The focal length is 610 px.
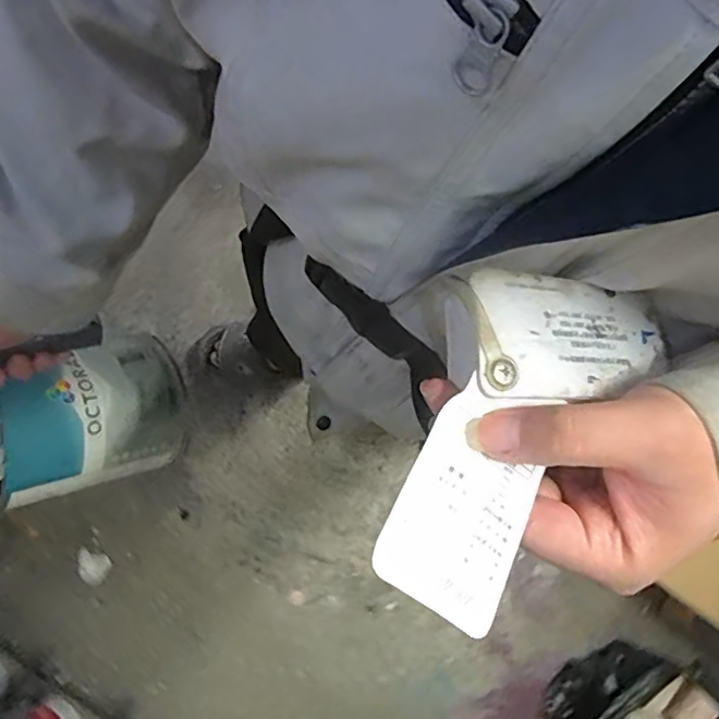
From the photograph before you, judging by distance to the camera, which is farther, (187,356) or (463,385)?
(187,356)

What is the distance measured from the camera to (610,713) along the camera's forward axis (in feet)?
3.538

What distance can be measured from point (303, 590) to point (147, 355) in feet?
2.418

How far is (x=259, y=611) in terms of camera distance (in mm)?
1208

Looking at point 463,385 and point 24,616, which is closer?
point 463,385

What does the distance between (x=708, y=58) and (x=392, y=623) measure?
1226 mm

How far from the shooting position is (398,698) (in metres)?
1.163

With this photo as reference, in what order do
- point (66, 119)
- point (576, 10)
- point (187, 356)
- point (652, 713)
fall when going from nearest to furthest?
point (576, 10) < point (66, 119) < point (652, 713) < point (187, 356)

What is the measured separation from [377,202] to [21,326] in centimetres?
36.1

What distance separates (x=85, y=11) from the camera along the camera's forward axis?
0.989 feet

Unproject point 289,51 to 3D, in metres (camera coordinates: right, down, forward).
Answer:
(-0.024, -0.105, 0.209)

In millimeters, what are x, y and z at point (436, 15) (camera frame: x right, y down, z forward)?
(21, -92, 163)

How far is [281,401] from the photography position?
4.466ft

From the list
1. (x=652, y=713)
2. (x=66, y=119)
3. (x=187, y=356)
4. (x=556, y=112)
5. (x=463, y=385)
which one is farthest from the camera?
(x=187, y=356)

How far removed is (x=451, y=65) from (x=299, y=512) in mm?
1183

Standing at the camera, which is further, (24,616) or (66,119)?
(24,616)

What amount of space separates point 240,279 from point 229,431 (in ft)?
1.177

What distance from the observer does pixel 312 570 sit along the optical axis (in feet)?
4.094

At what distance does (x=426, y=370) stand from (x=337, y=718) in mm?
1025

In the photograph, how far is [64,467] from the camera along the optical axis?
2.149 feet

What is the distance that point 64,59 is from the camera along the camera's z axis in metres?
0.329

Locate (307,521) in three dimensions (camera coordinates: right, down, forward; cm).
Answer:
(-10.7, 33.6, 126.8)

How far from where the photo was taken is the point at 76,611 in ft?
3.750
